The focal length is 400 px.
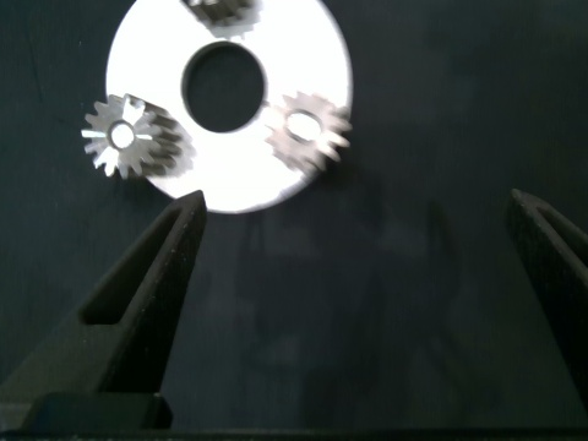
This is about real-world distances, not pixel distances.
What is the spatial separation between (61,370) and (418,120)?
0.204 metres

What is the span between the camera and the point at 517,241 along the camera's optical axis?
0.378 ft

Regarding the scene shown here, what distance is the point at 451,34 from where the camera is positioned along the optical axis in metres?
0.215

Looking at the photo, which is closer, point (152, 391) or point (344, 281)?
point (152, 391)

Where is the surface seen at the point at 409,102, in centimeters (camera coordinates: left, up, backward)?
(-6.5, 6.7, -22.1)

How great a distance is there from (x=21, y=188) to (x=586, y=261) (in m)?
0.292

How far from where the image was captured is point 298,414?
0.247 metres

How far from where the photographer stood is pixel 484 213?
221 mm

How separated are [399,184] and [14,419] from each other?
199 mm

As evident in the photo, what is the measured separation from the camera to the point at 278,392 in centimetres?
24.8

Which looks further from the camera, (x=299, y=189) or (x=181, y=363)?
(x=181, y=363)

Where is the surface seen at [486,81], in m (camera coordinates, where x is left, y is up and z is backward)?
(-0.108, 0.078, -0.214)

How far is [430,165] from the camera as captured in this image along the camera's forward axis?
8.77 inches

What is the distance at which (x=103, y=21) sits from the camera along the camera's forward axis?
23.9cm

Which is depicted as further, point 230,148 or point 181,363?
point 181,363

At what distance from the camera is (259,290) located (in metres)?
0.243

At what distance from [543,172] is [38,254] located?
0.308 meters
